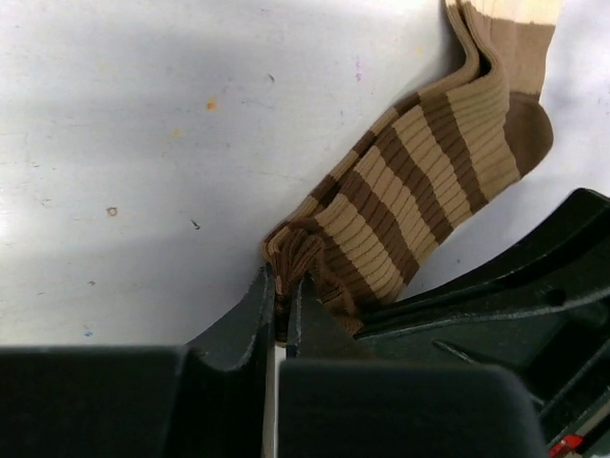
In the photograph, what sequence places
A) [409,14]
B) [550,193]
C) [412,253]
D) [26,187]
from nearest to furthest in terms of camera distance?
[26,187], [409,14], [412,253], [550,193]

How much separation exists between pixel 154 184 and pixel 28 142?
3.3 cm

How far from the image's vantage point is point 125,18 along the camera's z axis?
106mm

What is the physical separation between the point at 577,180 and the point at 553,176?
0.112ft

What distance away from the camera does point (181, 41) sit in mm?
115

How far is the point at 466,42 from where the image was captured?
0.166 m

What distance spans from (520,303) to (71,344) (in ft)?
0.507

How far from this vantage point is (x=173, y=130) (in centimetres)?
12.1

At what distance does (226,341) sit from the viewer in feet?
0.269

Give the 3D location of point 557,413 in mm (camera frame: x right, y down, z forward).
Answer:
(97, 71, 153)

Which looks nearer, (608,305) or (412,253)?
(608,305)

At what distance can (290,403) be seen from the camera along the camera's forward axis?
0.032 metres

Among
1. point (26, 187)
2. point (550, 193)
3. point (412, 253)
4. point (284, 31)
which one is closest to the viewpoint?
point (26, 187)

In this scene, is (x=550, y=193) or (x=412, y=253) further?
(x=550, y=193)

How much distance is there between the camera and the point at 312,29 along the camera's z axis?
5.32 inches

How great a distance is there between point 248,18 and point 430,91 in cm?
8.1

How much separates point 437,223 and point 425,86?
0.204ft

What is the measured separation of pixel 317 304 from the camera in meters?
0.107

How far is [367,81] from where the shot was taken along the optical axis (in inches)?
6.03

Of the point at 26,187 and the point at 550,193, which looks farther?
the point at 550,193

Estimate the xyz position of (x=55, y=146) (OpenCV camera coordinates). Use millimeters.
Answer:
(-66, -22, 106)

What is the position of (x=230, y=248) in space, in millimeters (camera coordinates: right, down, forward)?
(-26, 7, 144)

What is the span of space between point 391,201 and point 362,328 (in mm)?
54
